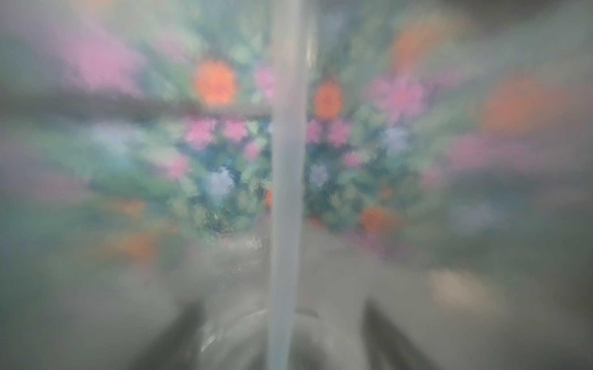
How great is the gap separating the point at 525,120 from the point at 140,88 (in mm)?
809

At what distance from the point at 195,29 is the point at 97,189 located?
1.265 ft

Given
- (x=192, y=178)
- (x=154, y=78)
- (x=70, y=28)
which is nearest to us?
(x=70, y=28)

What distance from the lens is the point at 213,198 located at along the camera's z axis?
0.591m

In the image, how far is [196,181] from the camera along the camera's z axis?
55.4cm

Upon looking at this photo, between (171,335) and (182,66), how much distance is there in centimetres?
53.4

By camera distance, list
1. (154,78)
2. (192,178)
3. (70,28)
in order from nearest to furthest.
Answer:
(70,28) → (154,78) → (192,178)

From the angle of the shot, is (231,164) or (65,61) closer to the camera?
(65,61)

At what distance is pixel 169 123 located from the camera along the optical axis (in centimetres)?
48.3

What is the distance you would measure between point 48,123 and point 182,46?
0.280m

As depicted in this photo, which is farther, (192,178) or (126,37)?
(192,178)

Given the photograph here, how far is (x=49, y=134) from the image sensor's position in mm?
363

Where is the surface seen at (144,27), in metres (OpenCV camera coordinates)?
(-0.279, -0.292, 0.406)

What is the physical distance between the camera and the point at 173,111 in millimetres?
480

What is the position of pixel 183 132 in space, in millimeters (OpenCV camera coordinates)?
(-252, -123, 506)

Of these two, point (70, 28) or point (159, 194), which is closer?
point (70, 28)

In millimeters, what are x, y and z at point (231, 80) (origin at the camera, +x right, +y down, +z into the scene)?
(-144, -257, 536)

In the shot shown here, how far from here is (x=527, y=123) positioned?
43.6 centimetres

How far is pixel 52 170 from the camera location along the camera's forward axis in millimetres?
380

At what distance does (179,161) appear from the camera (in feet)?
1.697

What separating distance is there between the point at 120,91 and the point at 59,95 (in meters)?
0.088

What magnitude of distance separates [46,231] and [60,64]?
0.296 metres

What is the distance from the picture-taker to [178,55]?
0.455m
